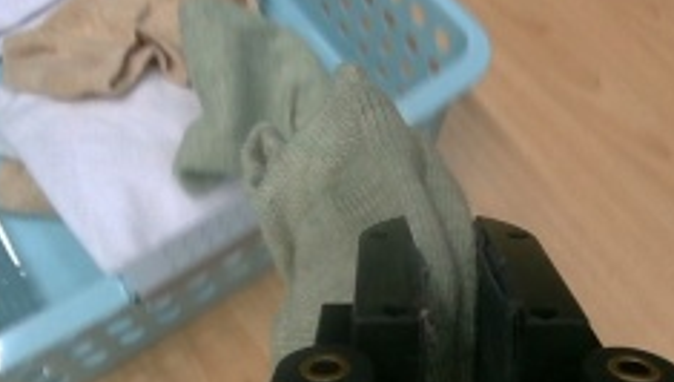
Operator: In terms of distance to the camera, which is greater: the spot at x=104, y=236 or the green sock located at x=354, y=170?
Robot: spot at x=104, y=236
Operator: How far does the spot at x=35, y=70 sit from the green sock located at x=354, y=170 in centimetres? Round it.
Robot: 22
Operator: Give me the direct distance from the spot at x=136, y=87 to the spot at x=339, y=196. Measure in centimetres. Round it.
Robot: 19
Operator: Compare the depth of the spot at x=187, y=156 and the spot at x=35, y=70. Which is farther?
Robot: spot at x=35, y=70
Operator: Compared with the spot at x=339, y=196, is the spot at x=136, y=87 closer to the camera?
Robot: no
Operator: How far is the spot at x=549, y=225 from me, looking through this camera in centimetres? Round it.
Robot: 28
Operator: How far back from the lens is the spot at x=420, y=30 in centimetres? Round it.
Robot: 25
